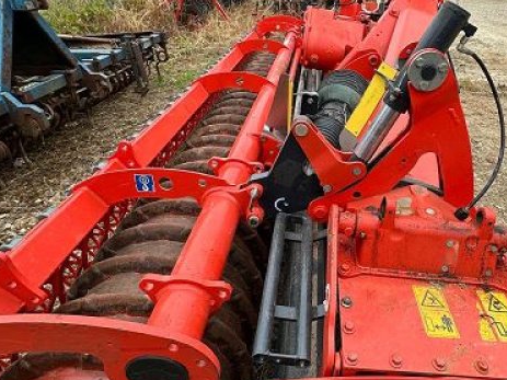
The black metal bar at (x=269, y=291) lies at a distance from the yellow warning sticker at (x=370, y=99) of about 70.6 cm.
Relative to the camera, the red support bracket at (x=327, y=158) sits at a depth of 171.3 cm.
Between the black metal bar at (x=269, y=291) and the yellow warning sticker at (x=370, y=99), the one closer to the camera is the black metal bar.
